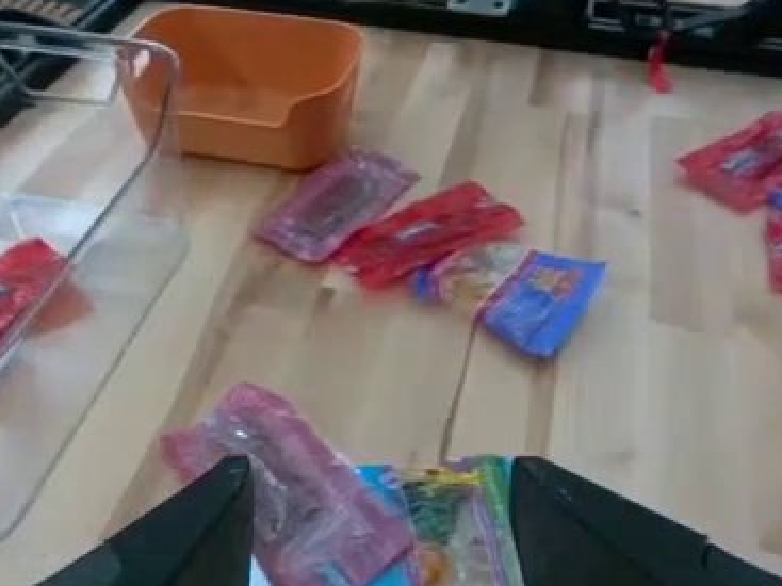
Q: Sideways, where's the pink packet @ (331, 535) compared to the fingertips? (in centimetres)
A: Probably 0.7 cm left.
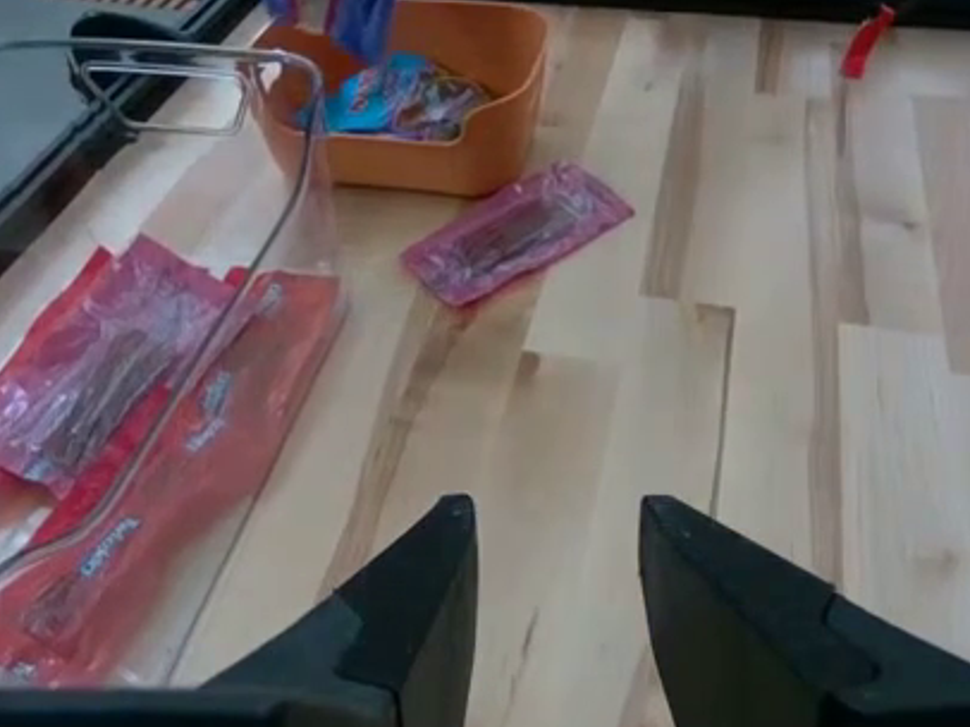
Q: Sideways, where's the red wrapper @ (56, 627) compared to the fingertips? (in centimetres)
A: Probably 15.6 cm left.
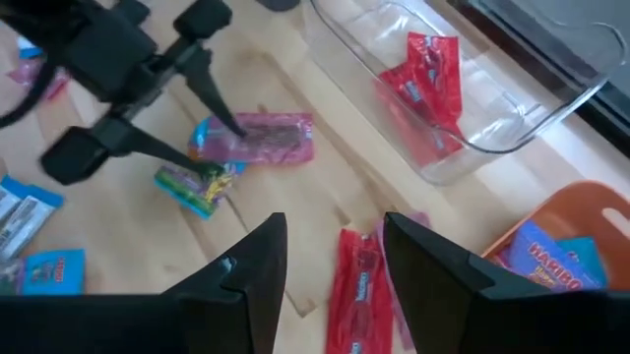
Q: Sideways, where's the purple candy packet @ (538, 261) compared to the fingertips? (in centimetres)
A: Probably 17.2 cm right.
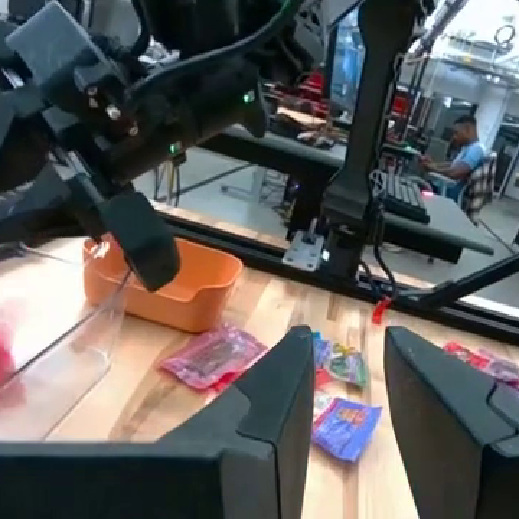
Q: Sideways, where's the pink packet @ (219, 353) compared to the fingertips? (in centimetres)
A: Probably 9.6 cm left.
